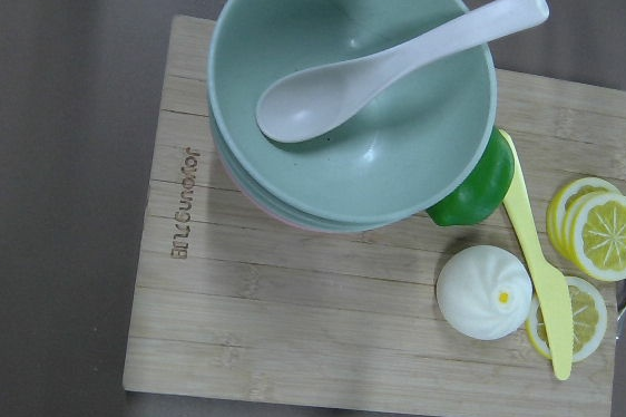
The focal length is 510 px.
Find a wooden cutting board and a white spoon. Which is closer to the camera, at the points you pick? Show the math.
Wooden cutting board: pixel (258, 309), depth: about 33.3 cm
White spoon: pixel (311, 102), depth: about 27.6 cm
Compare the depths: 27.6 < 33.3
Closer: white spoon
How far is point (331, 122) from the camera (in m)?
0.27
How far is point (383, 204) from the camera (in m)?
0.26
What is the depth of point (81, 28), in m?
0.34
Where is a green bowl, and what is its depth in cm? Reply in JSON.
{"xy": [321, 5], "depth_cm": 27.4}
